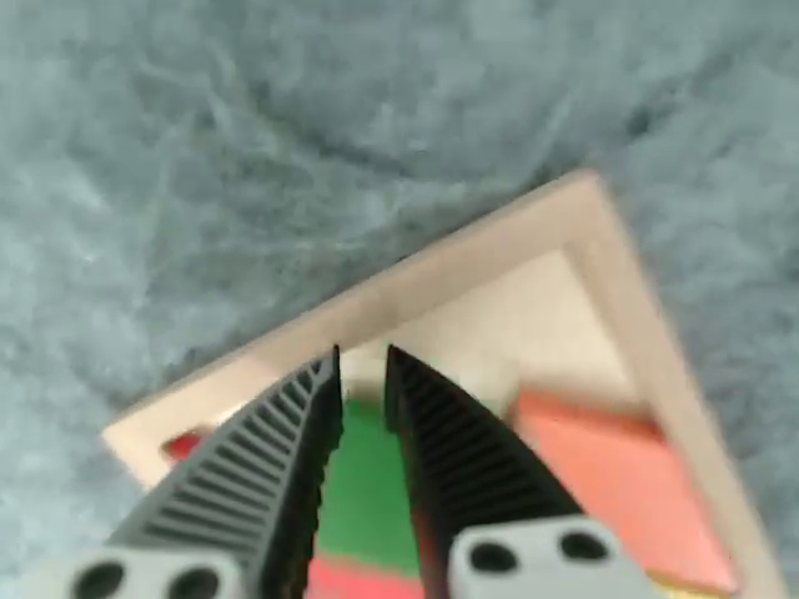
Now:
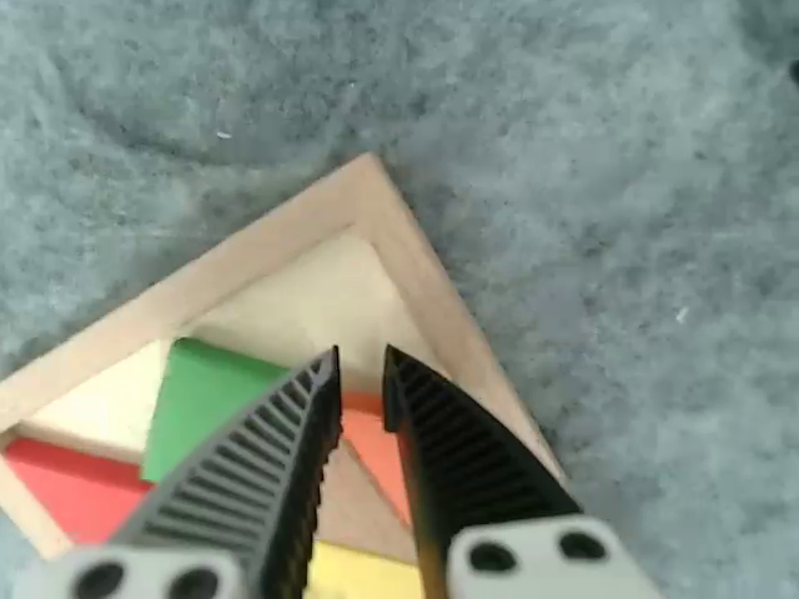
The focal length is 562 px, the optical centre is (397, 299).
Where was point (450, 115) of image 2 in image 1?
[669, 131]
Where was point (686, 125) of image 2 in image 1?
out of view
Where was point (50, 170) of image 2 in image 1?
[220, 174]
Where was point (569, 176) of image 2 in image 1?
[785, 199]
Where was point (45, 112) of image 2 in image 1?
[223, 114]
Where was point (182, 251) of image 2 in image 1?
[362, 264]
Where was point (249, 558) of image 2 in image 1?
on the gripper
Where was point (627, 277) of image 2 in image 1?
out of view
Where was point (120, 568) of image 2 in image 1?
on the gripper
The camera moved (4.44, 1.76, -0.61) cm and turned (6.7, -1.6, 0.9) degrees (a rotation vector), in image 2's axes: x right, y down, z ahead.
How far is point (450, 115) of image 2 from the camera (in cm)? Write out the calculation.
Match in image 1: (669, 131)
Lens distortion: small
Without the rotation = (669, 131) rotated by (-6.7, 1.6, -0.9) degrees = (679, 194)
Disparity in x = 679 - 450 = 229 px
Pixels from centre = 679 - 397 = 282 px
Depth = (focal length · move right - pixels from centre · move ahead) / disparity = (562 · 4.44 - 282 · (-0.61)) / 229 = (2495.28 - (-172.02)) / 229 = 2667.3 / 229 = 11.6 cm
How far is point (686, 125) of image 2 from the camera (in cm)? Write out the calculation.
Match in image 1: out of view, so can't triangulate
Depth ≈ 11.4 cm
